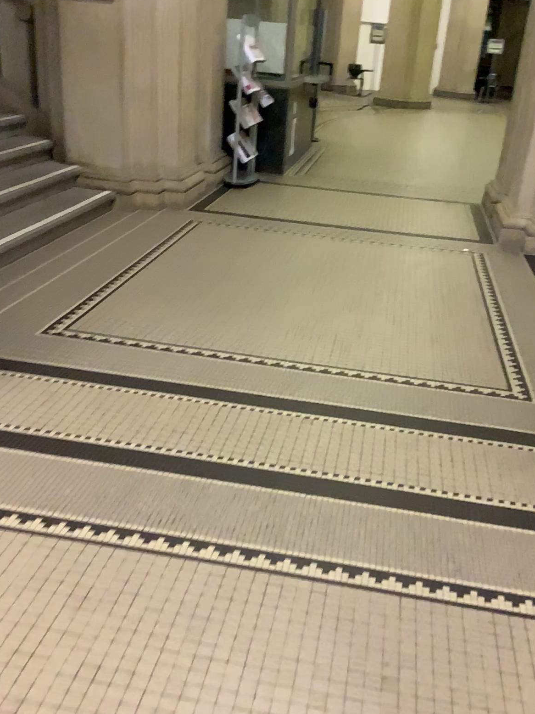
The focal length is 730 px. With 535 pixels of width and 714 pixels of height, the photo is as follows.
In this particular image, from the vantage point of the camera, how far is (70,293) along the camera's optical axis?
4.26 m

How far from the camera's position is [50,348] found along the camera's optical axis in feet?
11.6

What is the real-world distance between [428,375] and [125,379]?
1451mm

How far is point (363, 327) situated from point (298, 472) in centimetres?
158

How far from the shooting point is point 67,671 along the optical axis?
5.87ft

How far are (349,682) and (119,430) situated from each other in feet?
4.64

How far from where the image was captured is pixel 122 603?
6.62ft

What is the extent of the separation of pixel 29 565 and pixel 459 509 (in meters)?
1.42

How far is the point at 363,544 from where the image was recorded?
2.33 metres

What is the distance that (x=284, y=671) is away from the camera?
184 centimetres

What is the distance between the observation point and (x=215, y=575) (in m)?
2.14

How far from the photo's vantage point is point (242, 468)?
8.80 ft

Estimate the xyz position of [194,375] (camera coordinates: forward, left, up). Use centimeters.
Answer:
(337, 33, -9)

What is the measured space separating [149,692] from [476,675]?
83cm

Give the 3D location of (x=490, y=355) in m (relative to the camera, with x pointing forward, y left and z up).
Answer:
(3.87, -1.20, 0.01)

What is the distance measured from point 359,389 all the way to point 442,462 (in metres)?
0.65

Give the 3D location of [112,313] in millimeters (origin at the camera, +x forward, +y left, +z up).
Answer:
(4015, 848, 235)

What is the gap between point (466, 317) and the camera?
4382mm
